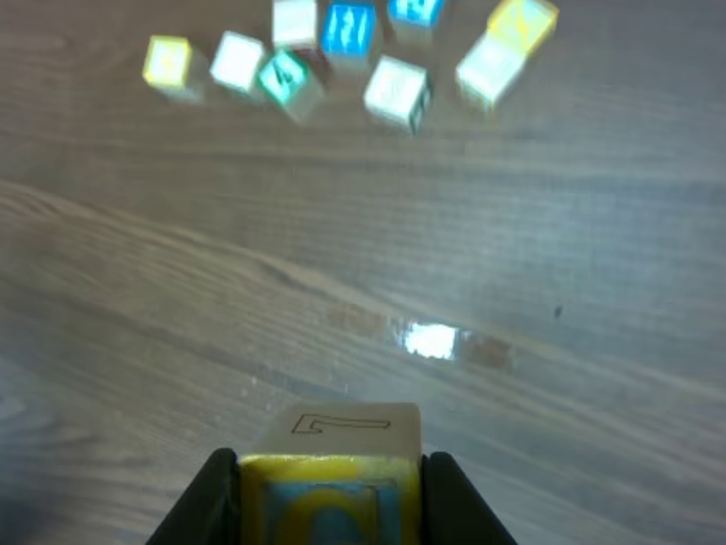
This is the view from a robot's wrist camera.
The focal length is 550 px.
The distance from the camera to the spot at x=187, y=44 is 37 cm.
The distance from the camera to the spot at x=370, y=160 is 36 cm.
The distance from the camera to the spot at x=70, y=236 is 42 cm.
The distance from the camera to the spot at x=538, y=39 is 31 cm.
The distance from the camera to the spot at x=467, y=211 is 35 cm.
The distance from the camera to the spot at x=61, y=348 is 41 cm.
